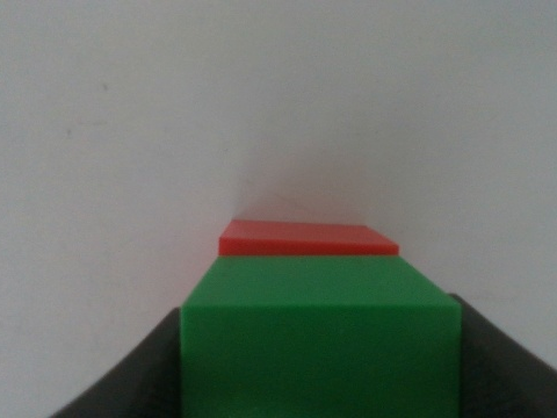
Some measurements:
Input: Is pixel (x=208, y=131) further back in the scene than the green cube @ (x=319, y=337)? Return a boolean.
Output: True
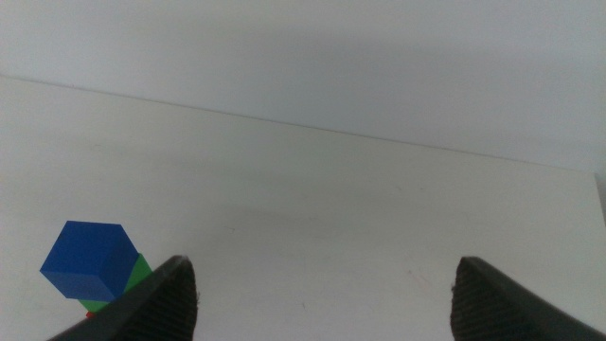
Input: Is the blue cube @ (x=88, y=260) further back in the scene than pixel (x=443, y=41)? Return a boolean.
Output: False
